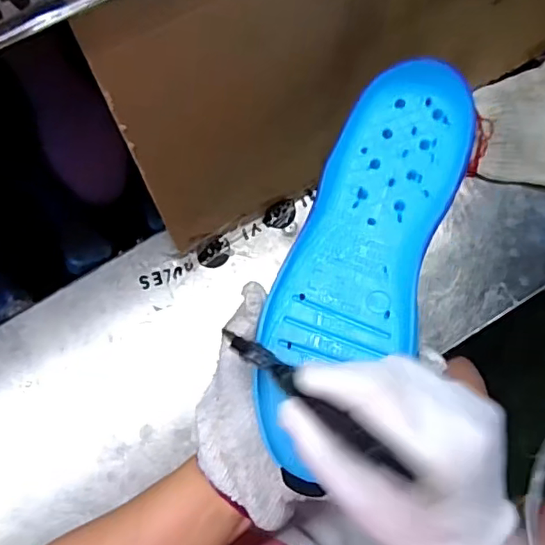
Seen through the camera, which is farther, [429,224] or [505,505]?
[429,224]

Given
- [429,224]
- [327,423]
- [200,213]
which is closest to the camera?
[327,423]

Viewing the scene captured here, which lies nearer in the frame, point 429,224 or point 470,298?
point 429,224

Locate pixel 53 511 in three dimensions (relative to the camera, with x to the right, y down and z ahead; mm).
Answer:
(-195, 212, 484)

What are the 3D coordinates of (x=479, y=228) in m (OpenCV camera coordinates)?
(0.200, -0.042, 0.550)

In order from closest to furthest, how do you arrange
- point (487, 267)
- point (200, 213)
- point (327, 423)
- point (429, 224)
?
1. point (327, 423)
2. point (429, 224)
3. point (200, 213)
4. point (487, 267)

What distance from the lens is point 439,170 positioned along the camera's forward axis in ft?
1.144

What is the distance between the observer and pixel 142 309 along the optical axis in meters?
0.519

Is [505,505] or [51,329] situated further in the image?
[51,329]

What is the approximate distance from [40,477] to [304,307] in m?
0.315

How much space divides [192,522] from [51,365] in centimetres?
23.8

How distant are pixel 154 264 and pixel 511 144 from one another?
36.3 centimetres

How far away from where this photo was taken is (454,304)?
0.528 m

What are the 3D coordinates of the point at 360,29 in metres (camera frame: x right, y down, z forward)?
(0.056, -0.154, 0.362)

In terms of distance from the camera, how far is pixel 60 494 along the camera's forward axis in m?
0.488

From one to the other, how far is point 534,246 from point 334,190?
11.59 inches

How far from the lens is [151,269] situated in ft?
1.723

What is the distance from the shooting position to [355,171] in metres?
0.356

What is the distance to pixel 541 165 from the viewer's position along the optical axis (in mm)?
551

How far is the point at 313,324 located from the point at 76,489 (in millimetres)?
294

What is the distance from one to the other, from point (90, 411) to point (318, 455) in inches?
12.06

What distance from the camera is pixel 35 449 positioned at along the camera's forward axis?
0.495 meters

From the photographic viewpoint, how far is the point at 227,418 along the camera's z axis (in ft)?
1.113
